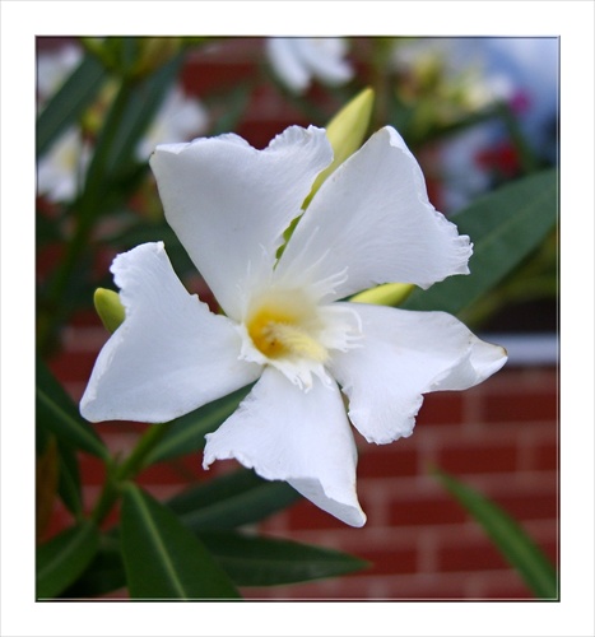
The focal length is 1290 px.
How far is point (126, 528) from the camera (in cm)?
16.8
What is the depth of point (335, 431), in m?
0.153
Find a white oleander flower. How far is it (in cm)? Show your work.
Position in the image: (291, 306)
Edge pixels: (88, 417), (444, 218)
Span in the image = sqrt((444 - 88)^2 + (417 - 218)^2) = 408 px
Physical span: about 4.9 cm
Depth = focal length * physical span / span in the image = 1290 * 4.9 / 408 = 15.5 cm
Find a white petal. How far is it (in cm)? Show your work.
Position in the image: (237, 203)
Edge pixels: (194, 261), (293, 126)
Span in the image = sqrt((293 - 194)^2 + (261 - 126)^2) = 167 px
Physical span: about 2.0 cm
Depth = focal length * physical span / span in the image = 1290 * 2.0 / 167 = 15.4 cm
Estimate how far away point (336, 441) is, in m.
0.152
